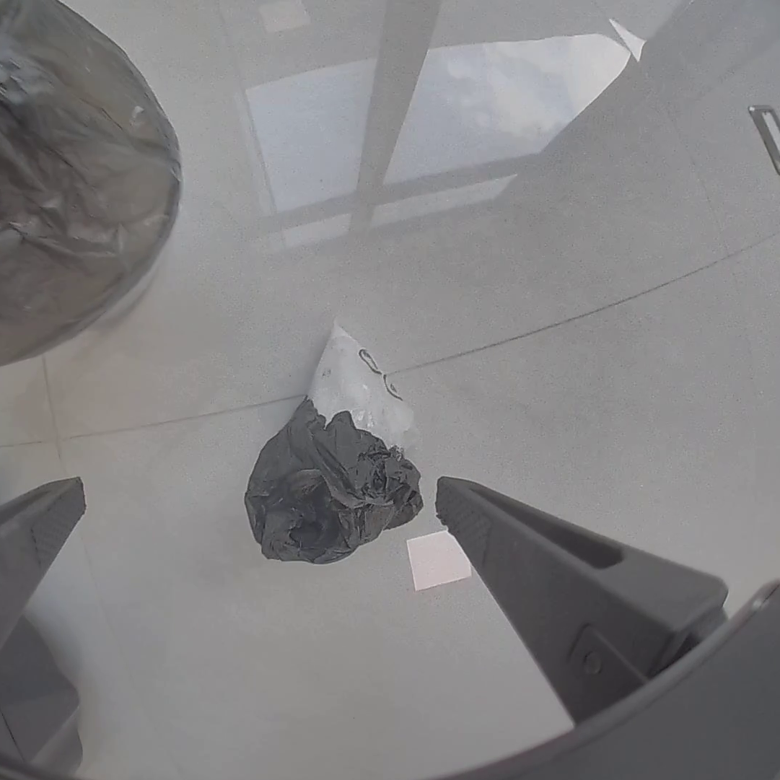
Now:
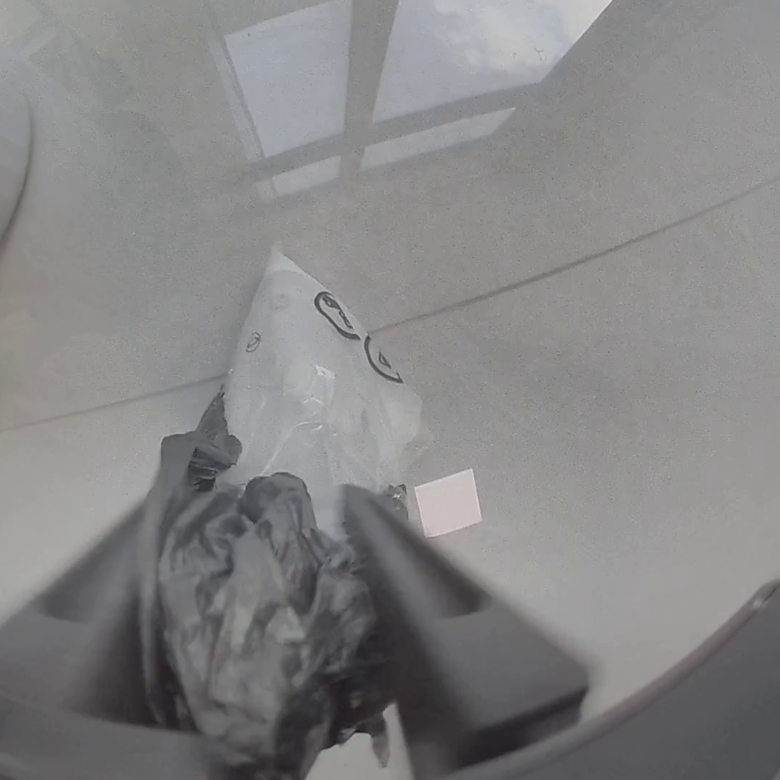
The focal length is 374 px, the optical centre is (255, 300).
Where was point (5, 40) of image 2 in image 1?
hidden
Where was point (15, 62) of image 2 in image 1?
hidden
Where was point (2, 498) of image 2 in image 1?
[114, 482]
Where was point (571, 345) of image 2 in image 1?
[512, 391]
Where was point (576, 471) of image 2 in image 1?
[518, 472]
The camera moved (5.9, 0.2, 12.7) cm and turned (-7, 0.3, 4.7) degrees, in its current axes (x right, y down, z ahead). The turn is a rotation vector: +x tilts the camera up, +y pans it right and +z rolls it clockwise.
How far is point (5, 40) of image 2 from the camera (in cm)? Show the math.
Match in image 1: hidden, so can't triangulate
Depth ≈ 23.3 cm
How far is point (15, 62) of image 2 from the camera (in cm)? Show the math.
Match in image 1: hidden, so can't triangulate
Depth ≈ 23.0 cm
